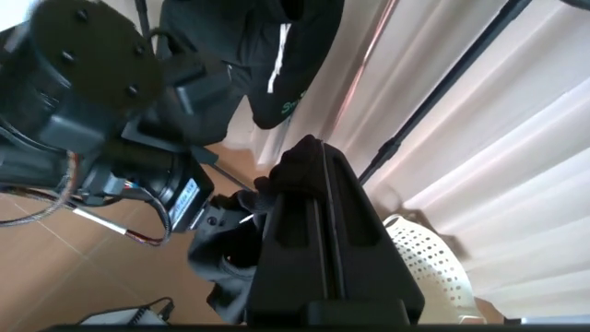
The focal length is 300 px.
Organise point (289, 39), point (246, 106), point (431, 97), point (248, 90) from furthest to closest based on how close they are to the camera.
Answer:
point (246, 106), point (248, 90), point (289, 39), point (431, 97)

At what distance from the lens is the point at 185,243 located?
4.179 feet

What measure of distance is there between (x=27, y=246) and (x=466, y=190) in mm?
1615

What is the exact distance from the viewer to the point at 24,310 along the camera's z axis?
3.391 feet

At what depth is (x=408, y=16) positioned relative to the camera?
72.3cm

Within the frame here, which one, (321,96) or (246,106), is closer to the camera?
(321,96)

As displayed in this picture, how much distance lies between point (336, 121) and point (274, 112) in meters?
0.275

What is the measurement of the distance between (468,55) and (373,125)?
60.6 centimetres

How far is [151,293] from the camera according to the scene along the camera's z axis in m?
1.151

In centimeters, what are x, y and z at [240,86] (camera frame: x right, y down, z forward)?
(-12.2, -18.8, 69.8)

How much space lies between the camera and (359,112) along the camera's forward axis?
1.026 meters

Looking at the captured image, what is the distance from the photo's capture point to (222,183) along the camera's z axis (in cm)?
143.9

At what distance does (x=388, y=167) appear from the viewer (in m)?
1.181

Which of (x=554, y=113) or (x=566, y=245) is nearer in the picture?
(x=554, y=113)

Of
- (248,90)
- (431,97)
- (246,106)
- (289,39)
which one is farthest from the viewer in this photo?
(246,106)

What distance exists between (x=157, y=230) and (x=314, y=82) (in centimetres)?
88.7

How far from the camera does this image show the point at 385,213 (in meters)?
1.305

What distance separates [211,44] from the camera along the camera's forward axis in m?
0.513

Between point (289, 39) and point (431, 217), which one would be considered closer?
point (289, 39)

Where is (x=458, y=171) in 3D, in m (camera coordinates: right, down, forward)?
(0.531, 0.015, 0.962)

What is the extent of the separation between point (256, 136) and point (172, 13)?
3.353 feet

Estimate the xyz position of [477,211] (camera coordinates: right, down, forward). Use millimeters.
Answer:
(638, 153, 1037)

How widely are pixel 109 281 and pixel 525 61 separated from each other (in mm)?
1480
